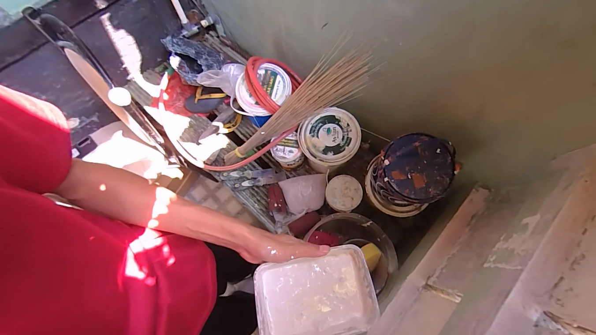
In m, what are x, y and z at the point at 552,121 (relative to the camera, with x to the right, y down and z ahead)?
(0.426, -0.077, 0.424)

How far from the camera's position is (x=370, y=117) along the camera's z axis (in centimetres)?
78.6

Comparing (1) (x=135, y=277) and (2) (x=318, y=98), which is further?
(2) (x=318, y=98)

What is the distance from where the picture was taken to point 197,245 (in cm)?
45.4

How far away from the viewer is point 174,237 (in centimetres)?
43.7

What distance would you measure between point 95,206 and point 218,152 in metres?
0.629

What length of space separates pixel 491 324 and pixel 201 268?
42.8 centimetres

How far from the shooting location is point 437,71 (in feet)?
1.742

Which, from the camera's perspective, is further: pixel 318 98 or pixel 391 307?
pixel 318 98

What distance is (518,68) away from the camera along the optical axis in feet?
1.354

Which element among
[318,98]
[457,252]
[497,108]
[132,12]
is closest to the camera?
[497,108]

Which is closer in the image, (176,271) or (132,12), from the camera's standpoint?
(176,271)

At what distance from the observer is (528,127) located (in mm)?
462

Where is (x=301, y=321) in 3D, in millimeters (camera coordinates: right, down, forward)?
(6, 232, 383)

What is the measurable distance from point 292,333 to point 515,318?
11.52 inches

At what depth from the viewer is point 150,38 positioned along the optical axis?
98.5cm

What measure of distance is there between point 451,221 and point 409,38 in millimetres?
441

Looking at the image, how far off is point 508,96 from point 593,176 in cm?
17.4

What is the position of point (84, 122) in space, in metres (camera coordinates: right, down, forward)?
(-0.868, -0.184, 1.032)

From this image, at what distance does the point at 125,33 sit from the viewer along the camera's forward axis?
90.5 cm

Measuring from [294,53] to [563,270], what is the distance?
808mm

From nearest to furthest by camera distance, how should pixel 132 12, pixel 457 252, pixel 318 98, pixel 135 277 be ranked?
pixel 135 277 < pixel 457 252 < pixel 318 98 < pixel 132 12

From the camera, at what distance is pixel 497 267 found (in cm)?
37.7
